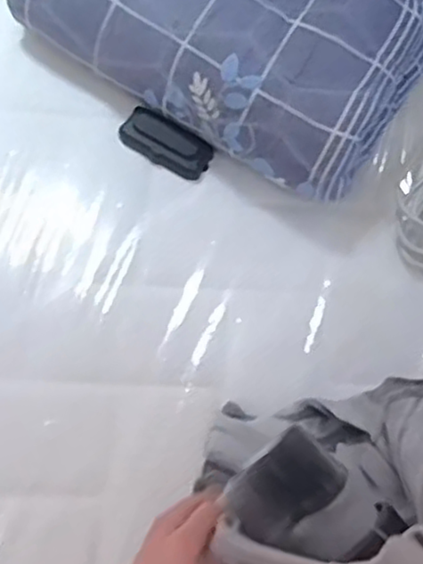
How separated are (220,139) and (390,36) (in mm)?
215

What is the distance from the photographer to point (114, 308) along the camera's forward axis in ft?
2.517

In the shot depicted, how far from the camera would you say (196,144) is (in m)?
0.818

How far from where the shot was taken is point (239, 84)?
727 mm

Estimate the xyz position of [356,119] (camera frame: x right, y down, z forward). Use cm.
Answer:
(15.0, -16.8, 70.6)

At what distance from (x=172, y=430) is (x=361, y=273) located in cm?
26.8

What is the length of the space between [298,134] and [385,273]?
19.1cm

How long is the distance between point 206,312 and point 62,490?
0.229 meters

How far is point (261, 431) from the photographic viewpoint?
67.4cm

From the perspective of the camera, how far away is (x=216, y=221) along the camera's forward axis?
797 mm

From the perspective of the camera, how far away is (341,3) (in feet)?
2.377

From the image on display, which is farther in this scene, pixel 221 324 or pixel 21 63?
pixel 21 63

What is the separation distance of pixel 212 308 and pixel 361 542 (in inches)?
13.45

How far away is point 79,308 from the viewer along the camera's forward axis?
0.761 m

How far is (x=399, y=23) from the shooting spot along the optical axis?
2.405ft

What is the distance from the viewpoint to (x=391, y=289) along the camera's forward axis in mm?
778

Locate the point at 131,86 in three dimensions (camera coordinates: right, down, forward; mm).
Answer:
(-93, -226, 799)

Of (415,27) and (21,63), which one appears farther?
(21,63)

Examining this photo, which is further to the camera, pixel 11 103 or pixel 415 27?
pixel 11 103

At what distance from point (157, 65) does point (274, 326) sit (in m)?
0.317

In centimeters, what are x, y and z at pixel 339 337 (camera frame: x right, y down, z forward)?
(14.0, 6.0, 76.3)
